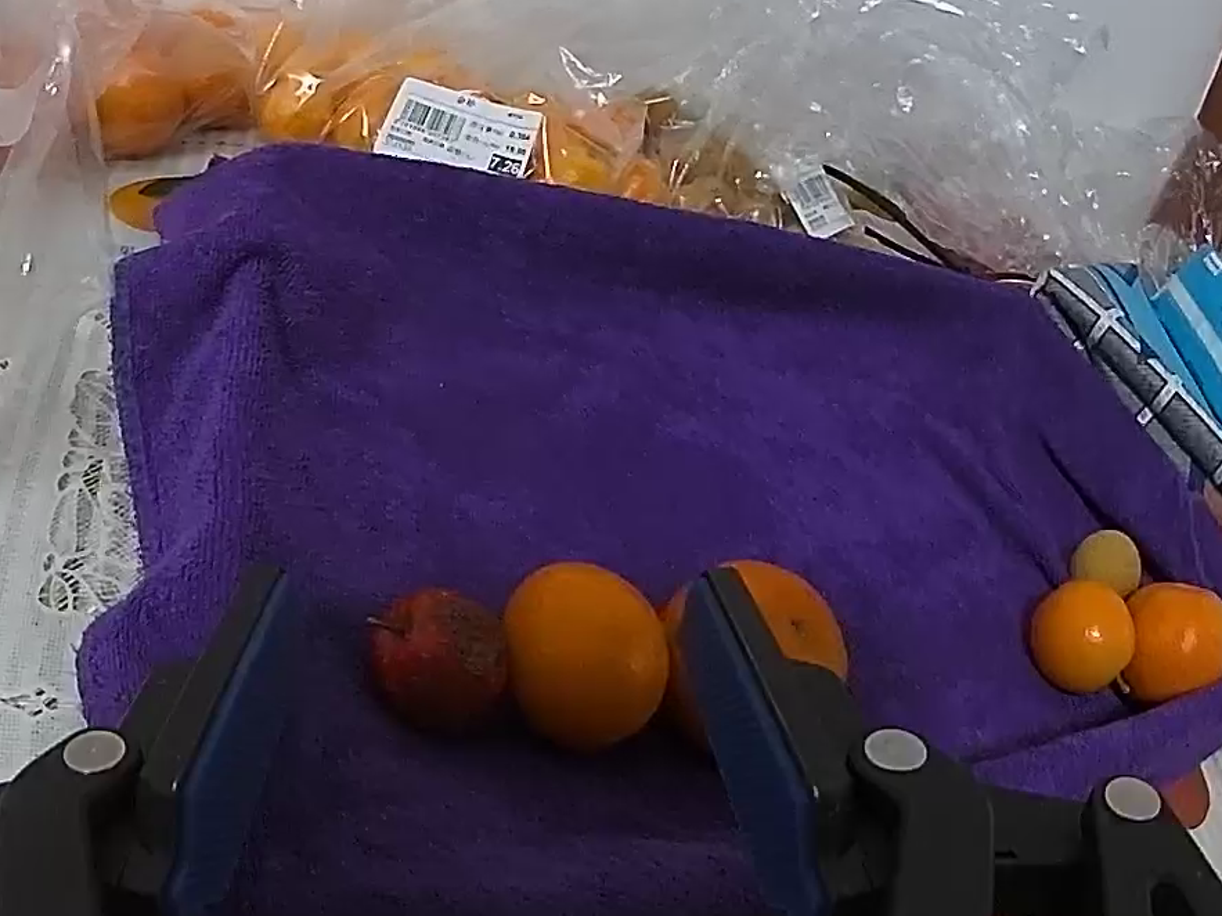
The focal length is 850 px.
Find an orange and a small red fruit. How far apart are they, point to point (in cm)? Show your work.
Orange: at (588, 653), depth ~ 14.4 cm
Small red fruit: at (435, 648), depth ~ 13.9 cm
Gap in the image plane ~ 2.7 cm
Depth gap = 14.4 - 13.9 = 0.5 cm
Distance = sqrt(gap in the image plane**2 + depth gap**2) = sqrt(2.7**2 + 0.5**2) = 2.7 cm
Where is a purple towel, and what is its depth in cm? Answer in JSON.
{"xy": [388, 378], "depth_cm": 21.4}
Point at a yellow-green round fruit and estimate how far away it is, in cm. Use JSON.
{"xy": [1103, 559], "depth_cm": 21.5}
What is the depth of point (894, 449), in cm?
26.4
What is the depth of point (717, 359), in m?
0.279
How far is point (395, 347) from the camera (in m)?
0.226
